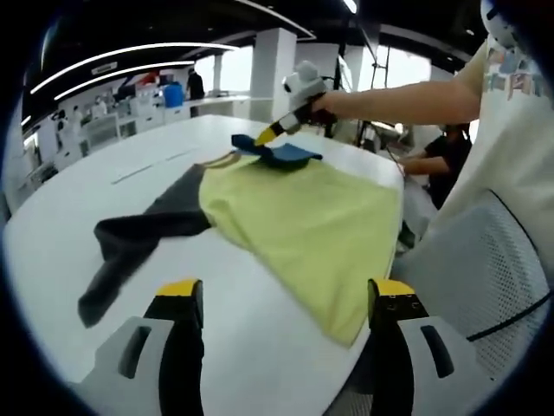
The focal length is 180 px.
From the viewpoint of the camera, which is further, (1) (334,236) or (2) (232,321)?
(1) (334,236)

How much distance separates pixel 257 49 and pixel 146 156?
443.1 cm

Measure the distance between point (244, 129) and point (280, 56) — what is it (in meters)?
3.877

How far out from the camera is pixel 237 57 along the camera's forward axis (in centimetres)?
402.1

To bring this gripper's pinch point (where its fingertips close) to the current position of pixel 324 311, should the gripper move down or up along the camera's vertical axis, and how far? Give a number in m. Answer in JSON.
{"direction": "down", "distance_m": 0.054}

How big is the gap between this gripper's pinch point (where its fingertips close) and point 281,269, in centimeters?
7.4

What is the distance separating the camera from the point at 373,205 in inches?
12.54

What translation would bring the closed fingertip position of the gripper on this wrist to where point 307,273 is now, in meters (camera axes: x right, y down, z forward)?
(0.028, 0.026, 0.070)

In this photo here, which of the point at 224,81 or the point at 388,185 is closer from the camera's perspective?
the point at 388,185

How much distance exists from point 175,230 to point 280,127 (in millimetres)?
241

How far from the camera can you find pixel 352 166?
47.2 cm

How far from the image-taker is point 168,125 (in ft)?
2.726

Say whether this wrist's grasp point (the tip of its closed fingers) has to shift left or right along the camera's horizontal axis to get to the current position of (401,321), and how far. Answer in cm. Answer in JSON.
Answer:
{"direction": "right", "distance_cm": 5.5}

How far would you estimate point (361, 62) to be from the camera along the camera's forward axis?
10.261 ft

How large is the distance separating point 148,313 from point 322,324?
14.7 cm

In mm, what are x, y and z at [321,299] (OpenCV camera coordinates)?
(38, 96, 167)

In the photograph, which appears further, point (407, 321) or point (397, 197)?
point (397, 197)

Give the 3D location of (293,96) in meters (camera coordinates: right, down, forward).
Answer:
(0.017, -0.214, 0.318)

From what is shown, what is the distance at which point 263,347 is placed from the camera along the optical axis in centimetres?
12.5

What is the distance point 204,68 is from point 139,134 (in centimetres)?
610.7

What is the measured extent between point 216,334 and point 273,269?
0.314ft

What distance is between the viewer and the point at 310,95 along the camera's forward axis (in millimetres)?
305

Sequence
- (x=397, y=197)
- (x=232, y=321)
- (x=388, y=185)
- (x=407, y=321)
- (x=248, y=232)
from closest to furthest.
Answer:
(x=407, y=321)
(x=232, y=321)
(x=248, y=232)
(x=397, y=197)
(x=388, y=185)

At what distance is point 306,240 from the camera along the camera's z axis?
23.6 centimetres

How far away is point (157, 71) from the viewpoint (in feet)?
12.451

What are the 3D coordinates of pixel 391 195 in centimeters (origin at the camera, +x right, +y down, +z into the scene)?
(23.9, -2.1, 36.0)

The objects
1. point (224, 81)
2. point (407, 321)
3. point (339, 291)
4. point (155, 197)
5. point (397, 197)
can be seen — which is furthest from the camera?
point (224, 81)
